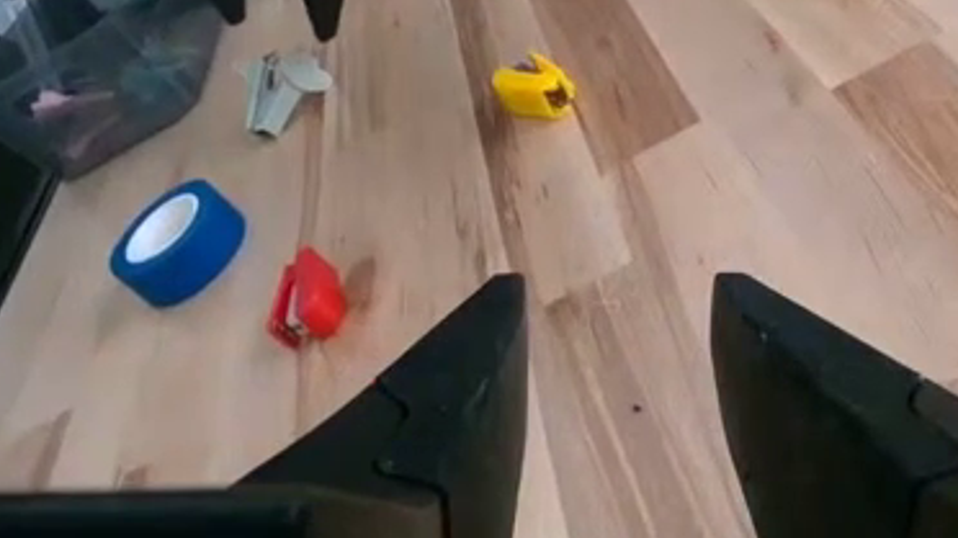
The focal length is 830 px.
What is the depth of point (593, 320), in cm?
27.2
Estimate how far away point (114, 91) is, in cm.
54.6
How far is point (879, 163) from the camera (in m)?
0.26
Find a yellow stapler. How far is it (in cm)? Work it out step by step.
Location: (531, 86)
Edges: (506, 106), (565, 74)
Apparent size = sqrt((565 - 506)^2 + (106 - 74)^2) = 67 px
True size: about 3.0 cm
Depth = focal length * true size / apparent size = 830 * 3.0 / 67 = 37.2 cm
